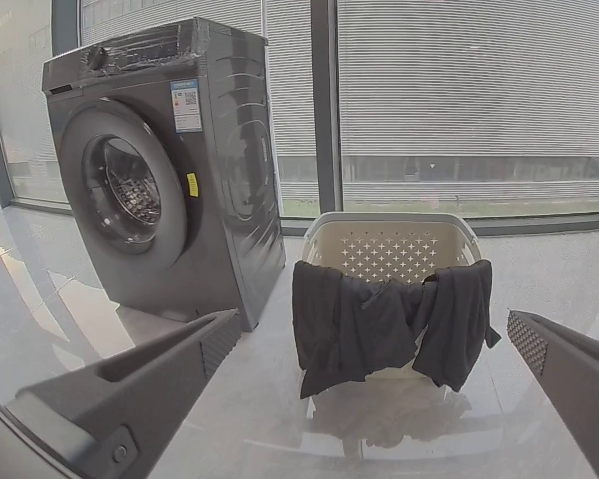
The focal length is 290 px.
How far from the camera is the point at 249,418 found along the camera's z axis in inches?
26.06

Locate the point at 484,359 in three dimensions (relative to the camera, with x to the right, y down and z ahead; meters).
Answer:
(0.467, 0.350, 0.662)

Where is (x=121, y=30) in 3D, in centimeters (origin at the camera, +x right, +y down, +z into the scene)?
(-97.5, -96.9, 113.5)

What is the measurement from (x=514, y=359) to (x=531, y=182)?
867 millimetres

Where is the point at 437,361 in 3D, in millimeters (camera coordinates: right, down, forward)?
(262, 259, 533)

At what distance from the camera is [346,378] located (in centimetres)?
61.6

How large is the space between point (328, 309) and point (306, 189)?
844 mm

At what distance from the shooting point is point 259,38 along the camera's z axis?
0.743m

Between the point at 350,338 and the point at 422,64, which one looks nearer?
the point at 350,338

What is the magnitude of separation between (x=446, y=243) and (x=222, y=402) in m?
0.693

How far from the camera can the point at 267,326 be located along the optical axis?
91.7 centimetres

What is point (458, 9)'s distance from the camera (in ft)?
2.462

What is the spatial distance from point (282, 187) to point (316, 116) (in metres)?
0.429

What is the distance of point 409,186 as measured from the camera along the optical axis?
3.910 feet

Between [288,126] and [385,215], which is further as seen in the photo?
[288,126]

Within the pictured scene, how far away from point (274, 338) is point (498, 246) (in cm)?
96.5

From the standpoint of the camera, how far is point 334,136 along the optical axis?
1.047 metres

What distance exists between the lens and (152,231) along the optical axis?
2.643 feet

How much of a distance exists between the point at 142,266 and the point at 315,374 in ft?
1.914

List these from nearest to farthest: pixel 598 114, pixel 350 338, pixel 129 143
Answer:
1. pixel 350 338
2. pixel 129 143
3. pixel 598 114

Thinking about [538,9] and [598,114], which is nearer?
[538,9]

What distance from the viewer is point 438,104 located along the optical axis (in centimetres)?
97.4

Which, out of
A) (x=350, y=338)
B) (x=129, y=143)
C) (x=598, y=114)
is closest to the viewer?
(x=350, y=338)
